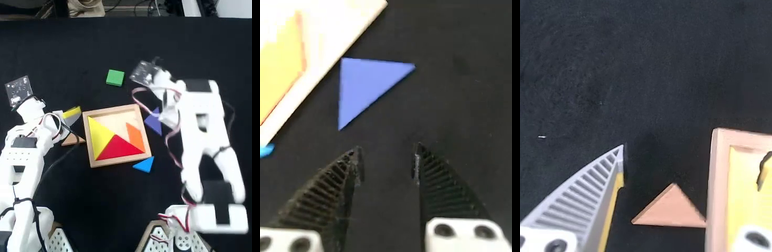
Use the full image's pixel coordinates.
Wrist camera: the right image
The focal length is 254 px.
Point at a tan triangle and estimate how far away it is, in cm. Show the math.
Position in the image: (670, 210)
Endpoints: (668, 225), (670, 184)
Span in pixels = √((670 − 668)² + (225 − 184)²) = 41 px
Real span ≈ 2.5 cm
Distance from the camera = focal length × real span / span in pixels = 254 × 2.5 / 41 = 15.5 cm
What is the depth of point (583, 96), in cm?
16.2
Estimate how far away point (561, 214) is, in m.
0.086
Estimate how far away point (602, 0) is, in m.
0.175
